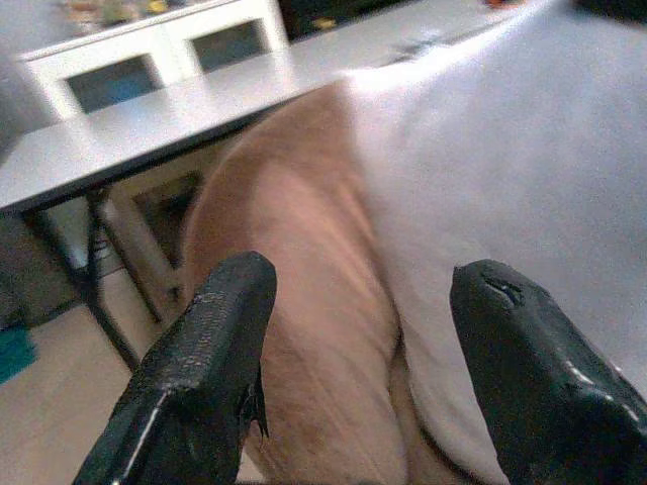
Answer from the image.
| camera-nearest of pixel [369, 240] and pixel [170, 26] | pixel [369, 240] |
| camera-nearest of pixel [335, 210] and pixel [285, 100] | pixel [335, 210] |
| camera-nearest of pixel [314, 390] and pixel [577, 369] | pixel [577, 369] |
